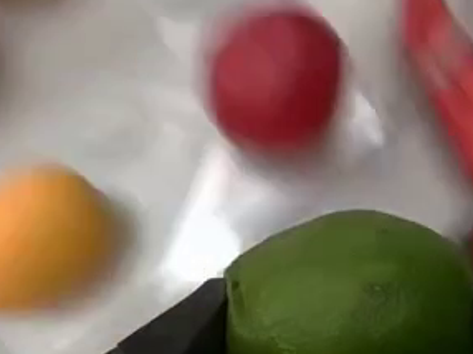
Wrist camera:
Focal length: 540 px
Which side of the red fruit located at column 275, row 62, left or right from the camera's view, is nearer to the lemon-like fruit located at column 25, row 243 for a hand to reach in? Left
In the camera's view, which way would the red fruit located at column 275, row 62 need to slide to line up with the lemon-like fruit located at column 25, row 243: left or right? Left
